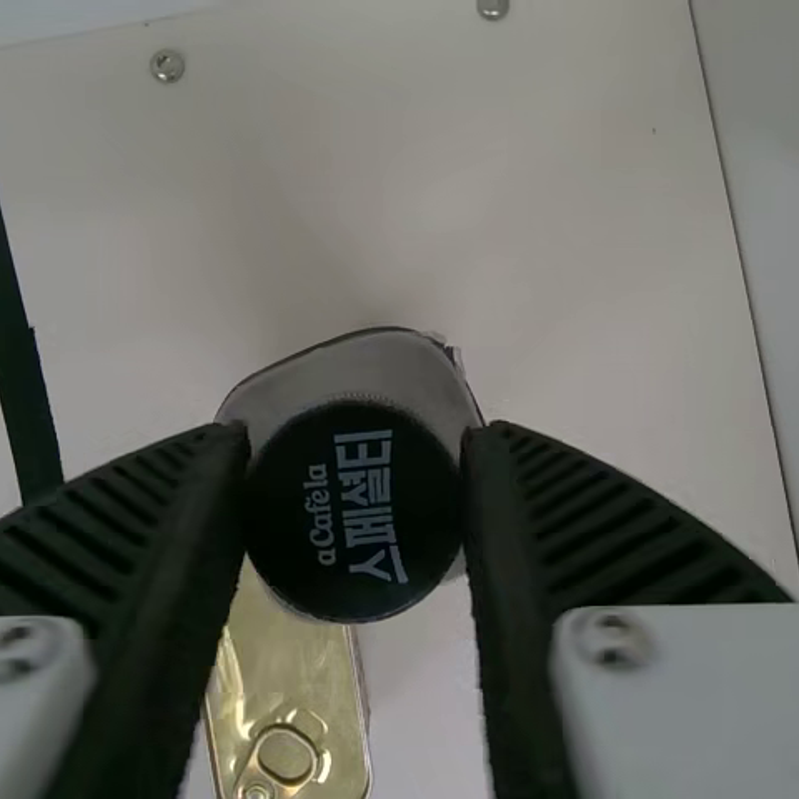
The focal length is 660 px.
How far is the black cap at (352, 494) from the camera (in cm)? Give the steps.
Physical size ≈ 3.5 cm
Endpoints: (352, 401), (352, 621)
Size in the image = 621 - 401 = 220 px
Distance from the camera = focal length × physical size / size in the image = 660 × 3.5 / 220 = 10.5 cm
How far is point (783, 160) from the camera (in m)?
0.248
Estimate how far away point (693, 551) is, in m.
0.080
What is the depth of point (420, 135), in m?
0.274
